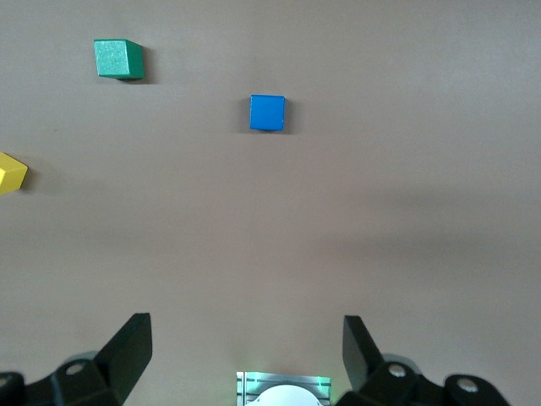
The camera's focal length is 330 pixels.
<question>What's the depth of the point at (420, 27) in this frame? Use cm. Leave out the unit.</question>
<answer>48.2</answer>
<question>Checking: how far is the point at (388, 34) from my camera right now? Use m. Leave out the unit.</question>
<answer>0.486</answer>
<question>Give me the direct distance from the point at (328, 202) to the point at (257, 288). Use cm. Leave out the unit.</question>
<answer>20.9</answer>
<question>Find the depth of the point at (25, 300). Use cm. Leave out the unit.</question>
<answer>64.2</answer>
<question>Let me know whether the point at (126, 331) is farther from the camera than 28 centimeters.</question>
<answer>no</answer>
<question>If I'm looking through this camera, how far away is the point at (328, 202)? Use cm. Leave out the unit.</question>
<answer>56.3</answer>
